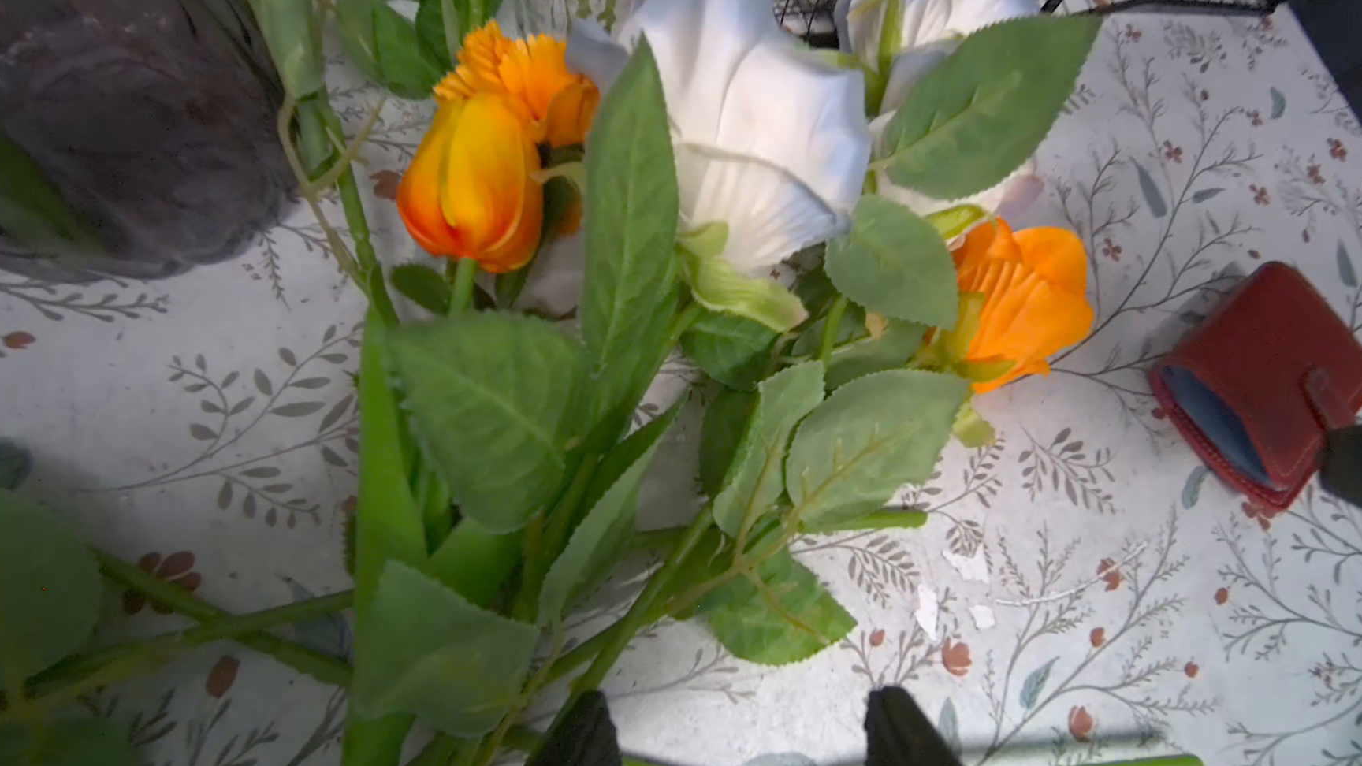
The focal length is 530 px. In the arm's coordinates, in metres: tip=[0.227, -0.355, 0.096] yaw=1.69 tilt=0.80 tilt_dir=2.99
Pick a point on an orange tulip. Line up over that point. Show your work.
Orange tulip: pixel (470, 193)
Spot straight below the gripper: (669, 658)
Gap right in the image ≈ -0.061 m
Gap up in the image ≈ 0.106 m
Image right, in the arm's axes = (cos(yaw), sin(yaw)) = (cos(1.69), sin(1.69)) = (-0.119, 0.993)
Image up, in the arm's axes = (-sin(yaw), cos(yaw)) = (-0.993, -0.119)
Move = gap right · image right + gap up · image up = -0.061 · (-0.119, 0.993) + 0.106 · (-0.993, -0.119) = (-0.098, -0.073) m
New position = tip + move = (0.227, -0.355) + (-0.098, -0.073) = (0.129, -0.428) m
Distance to move = √((-0.098)² + (-0.073)²) = 0.122 m
Already lined up (within 0.02 m)? 0.122 ≥ 0.02, so no
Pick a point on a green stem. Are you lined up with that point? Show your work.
Green stem: pixel (161, 590)
Spot straight below the gripper: (669, 658)
Gap right in the image ≈ -0.134 m
Gap up in the image ≈ 0.020 m
Image right, in the arm's axes = (cos(yaw), sin(yaw)) = (cos(1.69), sin(1.69)) = (-0.119, 0.993)
Image up, in the arm's axes = (-sin(yaw), cos(yaw)) = (-0.993, -0.119)
Move = gap right · image right + gap up · image up = -0.134 · (-0.119, 0.993) + 0.020 · (-0.993, -0.119) = (-0.004, -0.135) m
New position = tip + move = (0.227, -0.355) + (-0.004, -0.135) = (0.223, -0.490) m
Distance to move = √((-0.004)² + (-0.135)²) = 0.135 m
Lined up (within 0.02 m)? 0.135 ≥ 0.02, so no
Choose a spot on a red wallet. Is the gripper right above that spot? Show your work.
Red wallet: pixel (1269, 373)
Spot straight below the gripper: (669, 658)
Gap right in the image ≈ 0.257 m
Gap up in the image ≈ 0.104 m
Image right, in the arm's axes = (cos(yaw), sin(yaw)) = (cos(1.69), sin(1.69)) = (-0.119, 0.993)
Image up, in the arm's axes = (-sin(yaw), cos(yaw)) = (-0.993, -0.119)
Move = gap right · image right + gap up · image up = 0.257 · (-0.119, 0.993) + 0.104 · (-0.993, -0.119) = (-0.134, 0.243) m
New position = tip + move = (0.227, -0.355) + (-0.134, 0.243) = (0.093, -0.112) m
Distance to move = √((-0.134)² + 0.243²) = 0.277 m
Lined up (within 0.02 m)? 0.277 ≥ 0.02, so no
